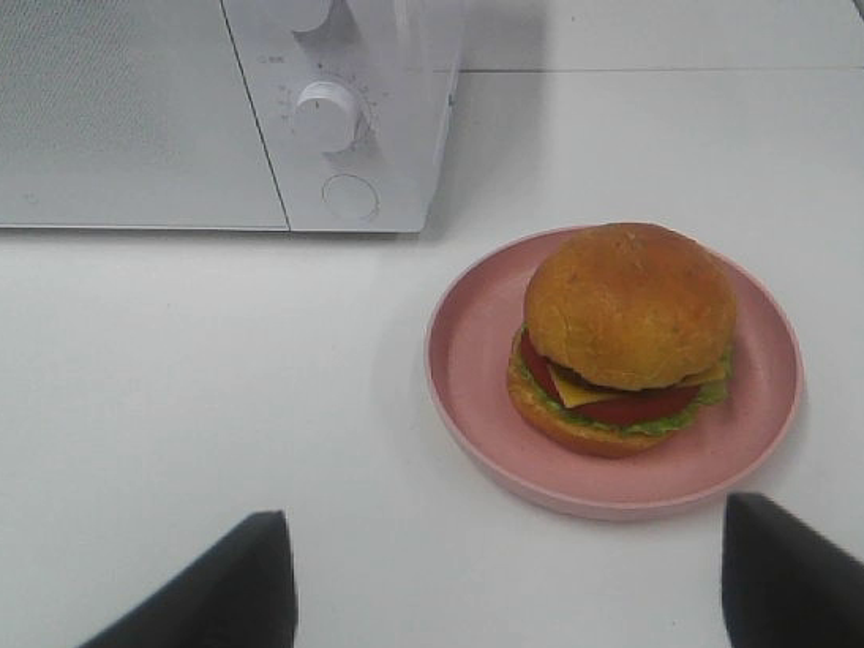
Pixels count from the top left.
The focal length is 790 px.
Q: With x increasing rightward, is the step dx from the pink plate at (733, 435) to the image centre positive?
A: No.
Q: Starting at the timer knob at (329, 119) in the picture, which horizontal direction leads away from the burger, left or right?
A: Left.
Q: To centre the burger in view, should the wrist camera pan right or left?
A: Right.
